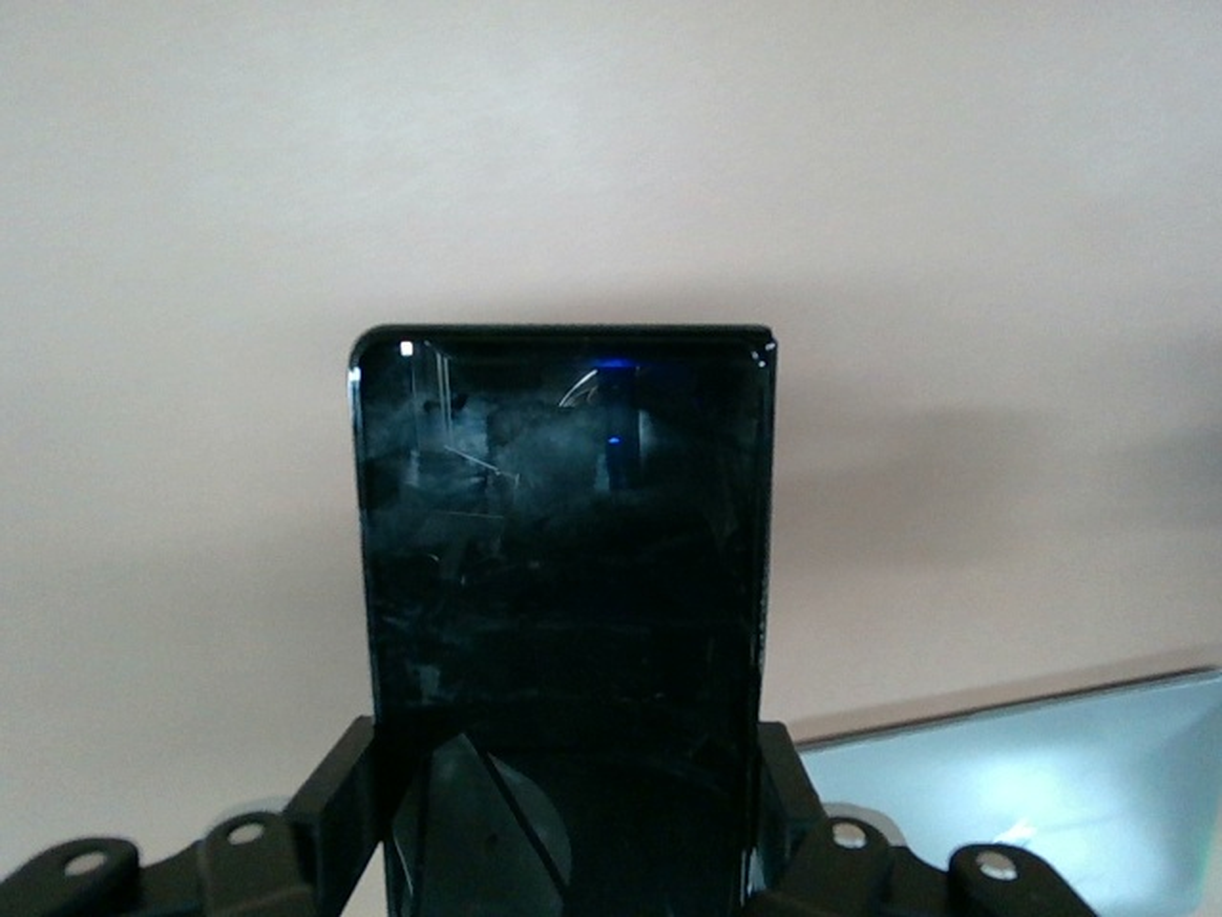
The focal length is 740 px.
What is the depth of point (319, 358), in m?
0.361
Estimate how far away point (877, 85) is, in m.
0.346
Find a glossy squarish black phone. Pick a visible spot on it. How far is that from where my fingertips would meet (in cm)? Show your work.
Where the fingertips would meet: at (570, 746), depth ≈ 16.4 cm
Glossy squarish black phone: at (562, 482), depth ≈ 12.2 cm
Ahead = object depth - fingertip depth = 12.2 - 16.4 = -4.2 cm
Right of the fingertips ≈ 0.1 cm
Down from the fingertips ≈ -6.0 cm
Total distance = √(ahead² + right² + down²) = √((-4.2)² + 0.1² + (-6.0)²) = 7.3 cm
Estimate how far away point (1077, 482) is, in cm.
42.5
